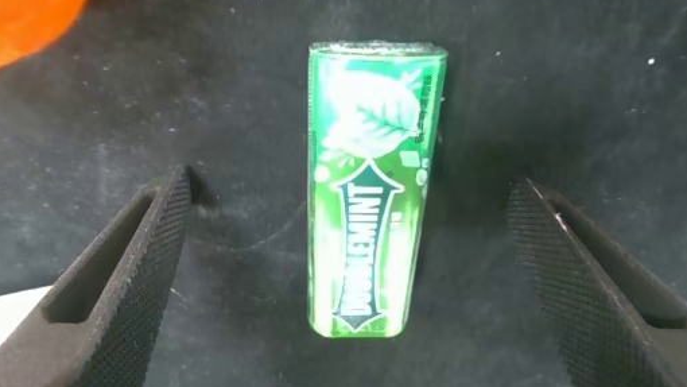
So how far away from us is the point at (236, 20) in this picture, in centimeters? 10.3
How far away does the point at (600, 182) sit from the point where this was shot, in centimeters? 12.7
Need the closer of the point at (107, 254) and the point at (228, 271) to the camera. point at (107, 254)
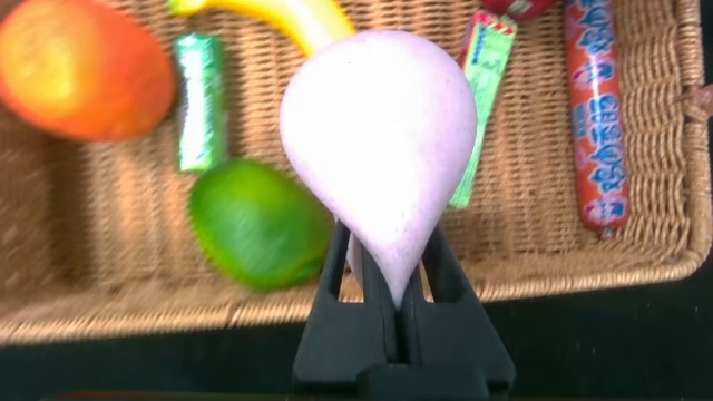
So how far away from us is the point at (104, 348) in this picture, in centimeters? 23.5
How far away does the point at (183, 74) sit from the point where this was shot, in centimeters? 21.3
Need the closer of the point at (601, 22) and the point at (339, 187) to the camera. point at (339, 187)
